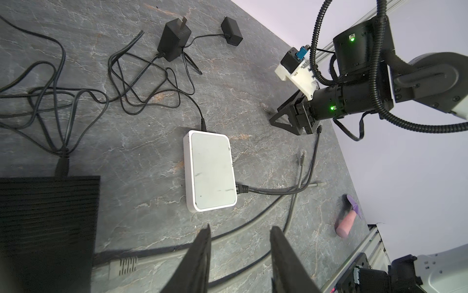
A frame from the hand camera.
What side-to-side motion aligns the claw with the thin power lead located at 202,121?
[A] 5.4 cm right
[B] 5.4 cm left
[B] 5.4 cm left
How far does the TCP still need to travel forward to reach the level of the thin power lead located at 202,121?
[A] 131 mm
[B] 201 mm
[B] 201 mm
